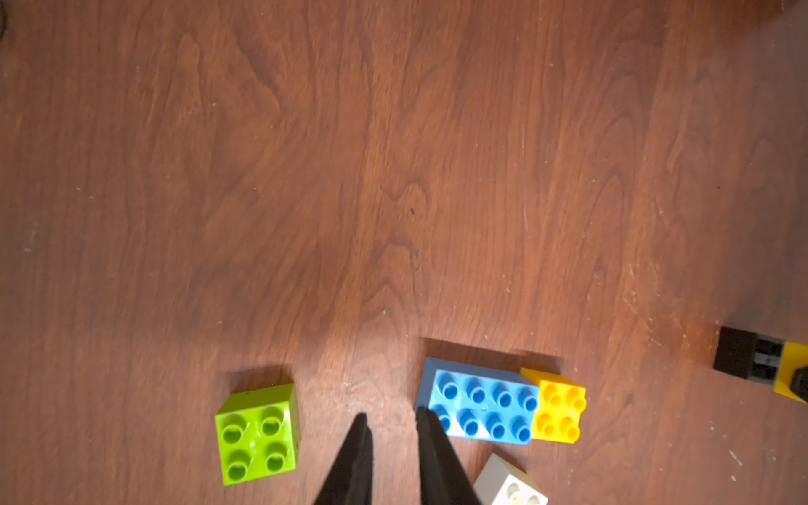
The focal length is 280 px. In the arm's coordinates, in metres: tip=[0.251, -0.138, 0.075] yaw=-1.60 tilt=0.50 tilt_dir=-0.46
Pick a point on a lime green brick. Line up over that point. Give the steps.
Lime green brick: pixel (256, 418)
Spot straight below the gripper: (375, 350)
Offset right in the picture ~ -0.056 m
Offset up in the picture ~ -0.020 m
Picture right, in the arm's axes = (cos(yaw), sin(yaw)) = (cos(-1.60), sin(-1.60)) = (-0.029, -1.000)
Picture up, in the arm's axes = (-sin(yaw), cos(yaw)) = (1.000, -0.029)
Move = offset right * picture right + offset up * picture up = -0.056 * (-0.029, -1.000) + (-0.020) * (1.000, -0.029) = (-0.018, 0.057) m
New position = tip + move = (0.251, -0.138) + (-0.018, 0.057) = (0.233, -0.081) m
Length of the move = sqrt((-0.018)**2 + 0.057**2) = 0.060 m
Lined up before the move (within 0.02 m)? 0.060 >= 0.02, so no
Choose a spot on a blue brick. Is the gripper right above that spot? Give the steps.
Blue brick: pixel (484, 402)
Spot straight below the gripper: (375, 350)
Offset right in the picture ~ 0.056 m
Offset up in the picture ~ -0.024 m
Picture right, in the arm's axes = (cos(yaw), sin(yaw)) = (cos(-1.60), sin(-1.60)) = (-0.029, -1.000)
Picture up, in the arm's axes = (-sin(yaw), cos(yaw)) = (1.000, -0.029)
Move = offset right * picture right + offset up * picture up = 0.056 * (-0.029, -1.000) + (-0.024) * (1.000, -0.029) = (-0.026, -0.055) m
New position = tip + move = (0.251, -0.138) + (-0.026, -0.055) = (0.225, -0.193) m
Length of the move = sqrt((-0.026)**2 + (-0.055)**2) = 0.061 m
Lined up (within 0.02 m)? 0.061 >= 0.02, so no
